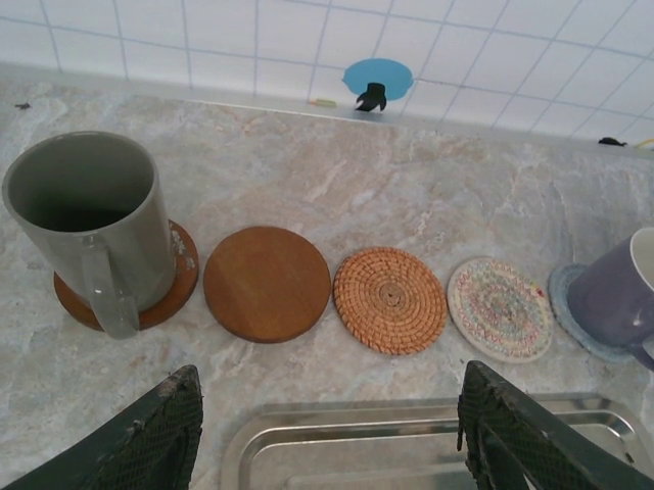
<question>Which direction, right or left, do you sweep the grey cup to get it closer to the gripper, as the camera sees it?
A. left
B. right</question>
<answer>B. right</answer>
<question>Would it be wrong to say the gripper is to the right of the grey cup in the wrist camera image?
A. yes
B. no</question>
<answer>B. no</answer>
